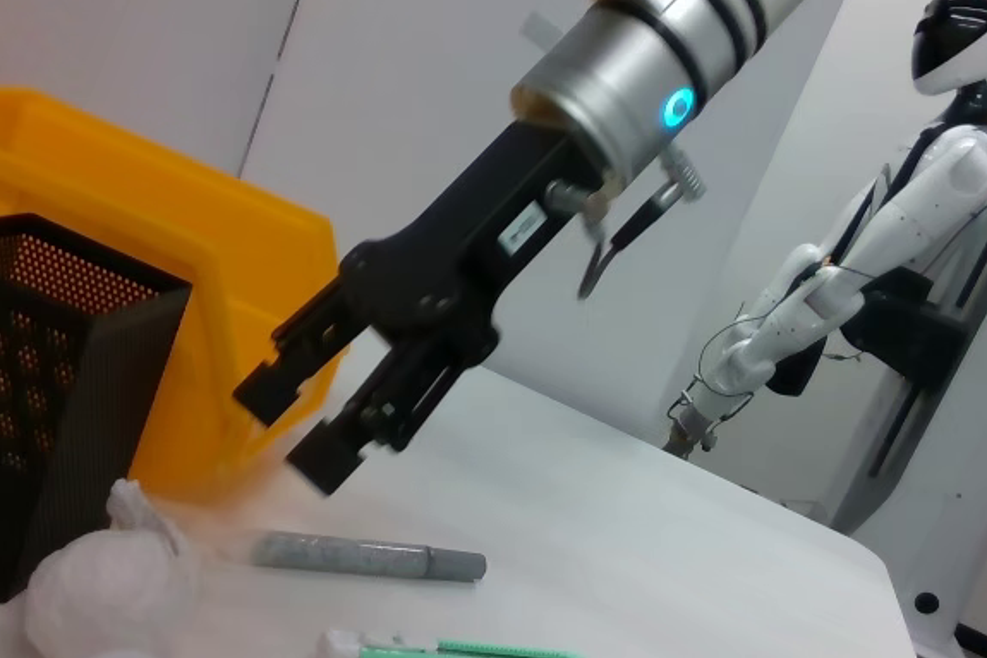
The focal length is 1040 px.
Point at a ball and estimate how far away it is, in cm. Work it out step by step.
Position in the image: (98, 597)
Edge pixels: (65, 547), (167, 642)
Size in the image = sqrt((167 - 65)^2 + (642 - 547)^2) = 139 px
Real size: about 4.8 cm
Depth = focal length * real size / size in the image = 1040 * 4.8 / 139 = 35.9 cm
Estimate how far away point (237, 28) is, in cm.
79.4
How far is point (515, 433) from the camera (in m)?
0.731
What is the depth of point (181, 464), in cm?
45.7
